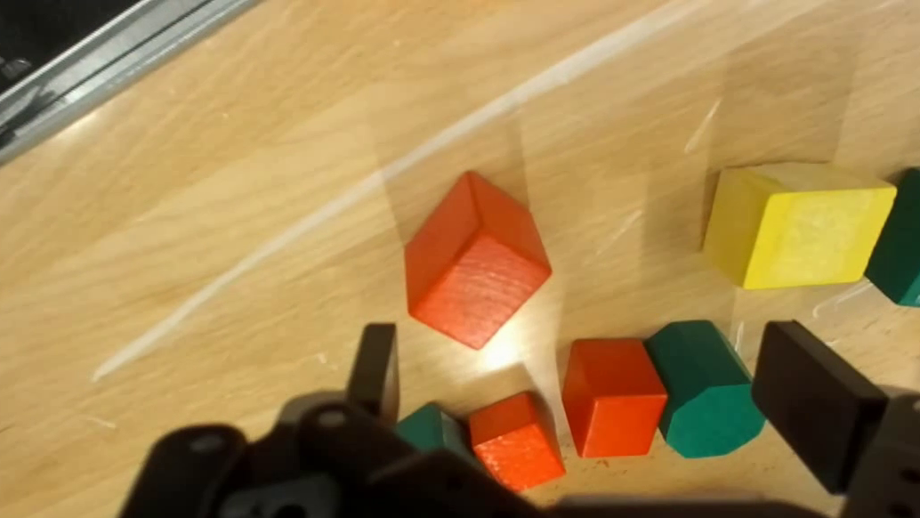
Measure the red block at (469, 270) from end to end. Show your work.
Real span ≈ 4.8 cm
Edges: (427, 324), (521, 206)
Apparent span = √((521 - 427)² + (324 - 206)²) = 151 px
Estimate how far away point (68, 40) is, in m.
0.171
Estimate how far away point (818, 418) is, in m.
0.136
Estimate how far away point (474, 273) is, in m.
0.182
